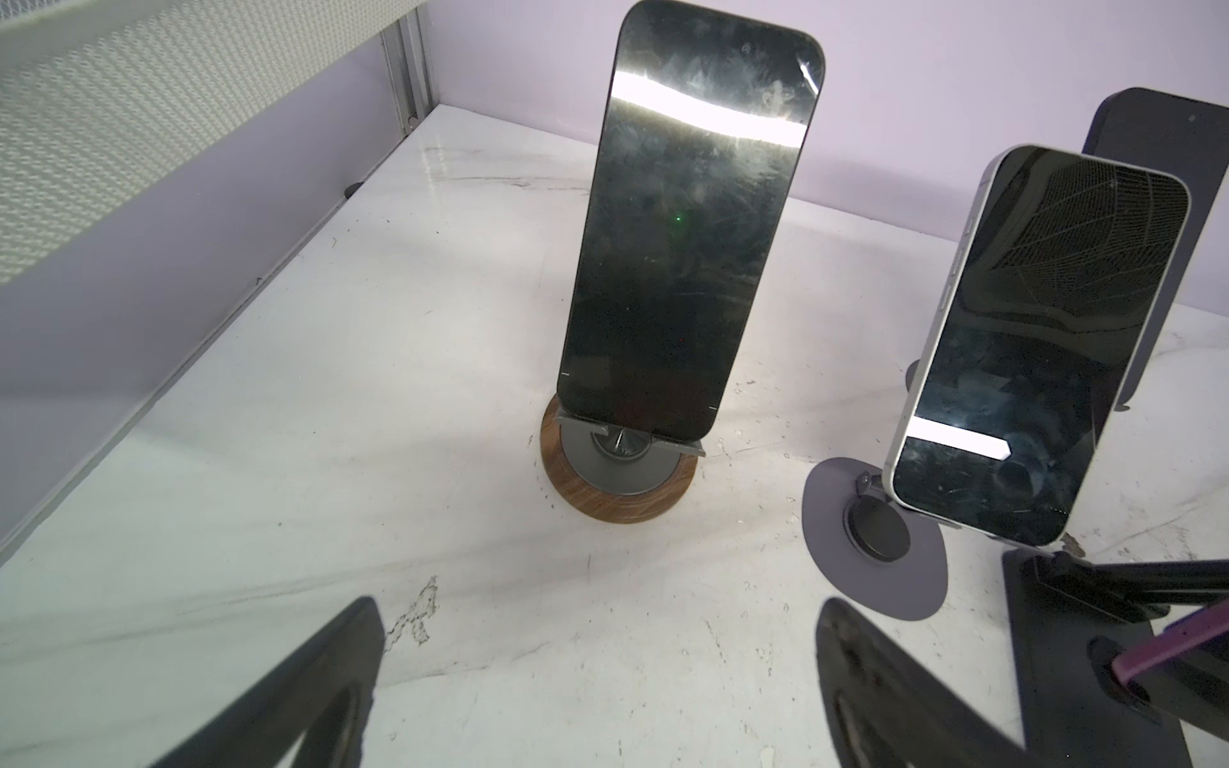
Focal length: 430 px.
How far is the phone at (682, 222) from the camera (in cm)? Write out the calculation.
Physical size ≈ 7.1 cm
Opposite edges: (589, 200), (771, 244)
Size in pixels = sqrt((771 - 589)^2 + (244 - 200)^2) = 187 px
Depth = focal length * physical size / size in pixels = 430 * 7.1 / 187 = 16.3 cm
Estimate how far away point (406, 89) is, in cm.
45.1
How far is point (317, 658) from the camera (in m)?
0.074
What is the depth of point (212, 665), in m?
0.182
